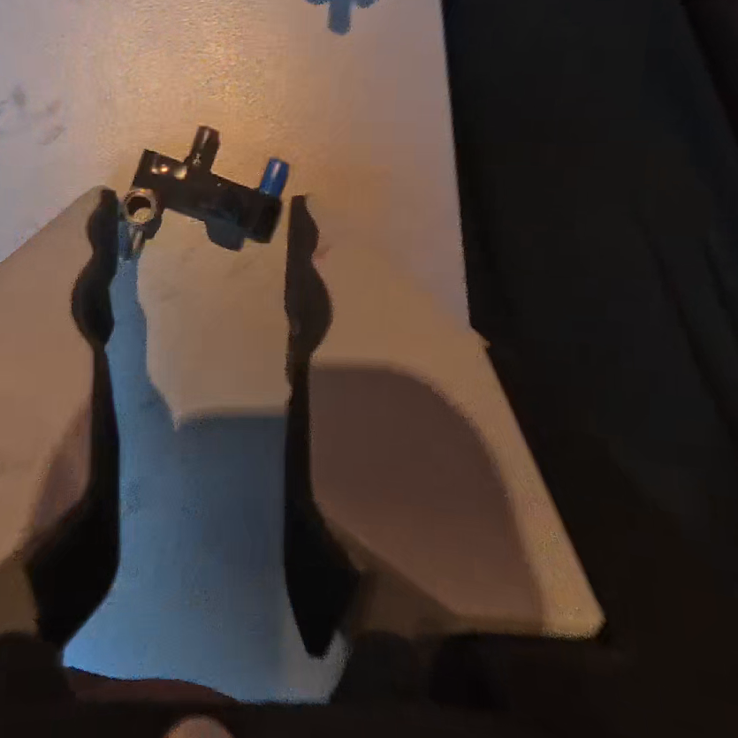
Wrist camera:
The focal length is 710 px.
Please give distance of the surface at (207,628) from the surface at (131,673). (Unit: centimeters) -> 1.9
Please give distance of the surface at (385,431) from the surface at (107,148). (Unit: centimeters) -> 9.7
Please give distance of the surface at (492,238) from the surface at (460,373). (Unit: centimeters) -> 16.6
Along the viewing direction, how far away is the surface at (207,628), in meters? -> 0.160
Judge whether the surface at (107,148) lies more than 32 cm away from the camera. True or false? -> False.
